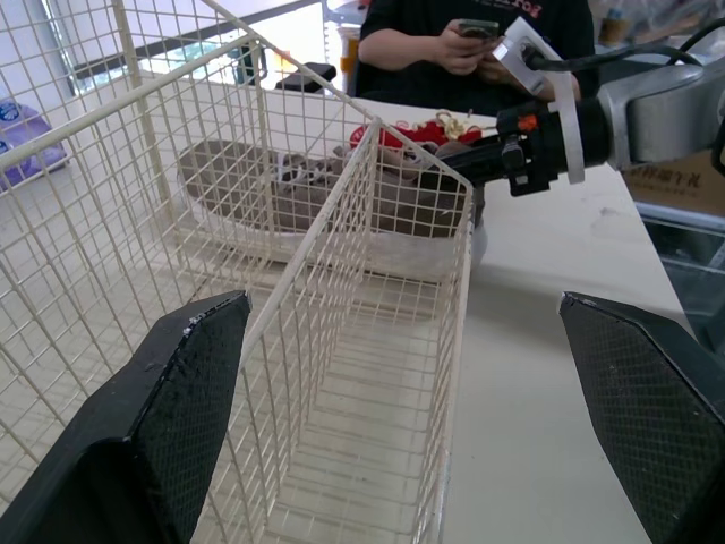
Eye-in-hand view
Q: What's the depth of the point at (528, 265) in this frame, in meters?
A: I'd estimate 0.401 m.
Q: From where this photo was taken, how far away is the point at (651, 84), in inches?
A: It's 11.4 in away.
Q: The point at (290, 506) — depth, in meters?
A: It's roughly 0.231 m from the lens.
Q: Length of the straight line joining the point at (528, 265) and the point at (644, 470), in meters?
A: 0.348 m
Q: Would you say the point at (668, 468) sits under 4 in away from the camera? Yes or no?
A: yes
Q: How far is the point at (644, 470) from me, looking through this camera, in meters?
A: 0.071 m from the camera.
